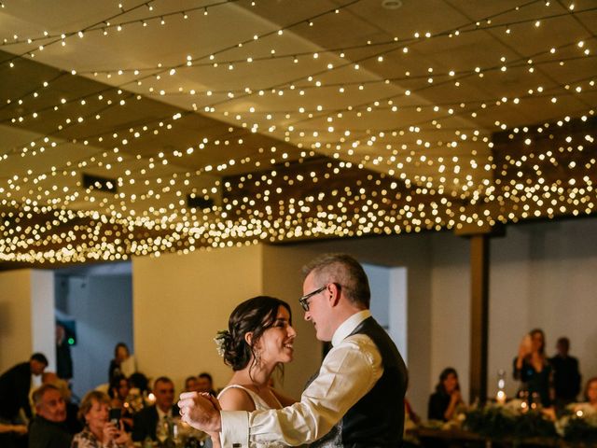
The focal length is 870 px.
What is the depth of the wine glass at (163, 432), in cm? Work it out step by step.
Edges: (161, 419), (164, 444)
Real size: about 14.8 cm
Apparent size = sqrt((164 - 161)^2 + (444 - 419)^2) = 25 px
Distance = focal length * real size / apparent size = 870 * 14.8 / 25 = 515.0 cm
